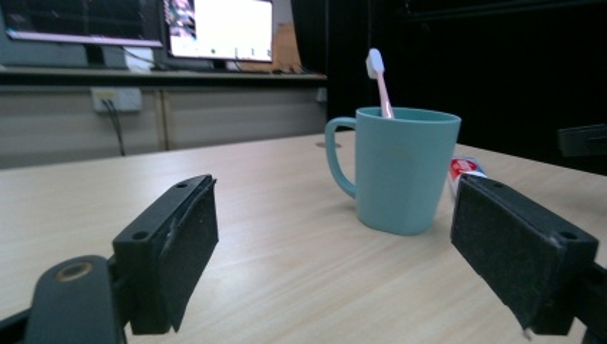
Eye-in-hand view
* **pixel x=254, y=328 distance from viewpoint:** 168 mm
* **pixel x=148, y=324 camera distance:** 67 mm
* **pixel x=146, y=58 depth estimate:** 1621 mm
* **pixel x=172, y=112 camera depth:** 1380 mm
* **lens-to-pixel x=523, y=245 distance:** 69 mm
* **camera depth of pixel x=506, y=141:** 1083 mm
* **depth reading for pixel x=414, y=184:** 250 mm
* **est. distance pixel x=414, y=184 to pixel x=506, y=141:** 1046 mm
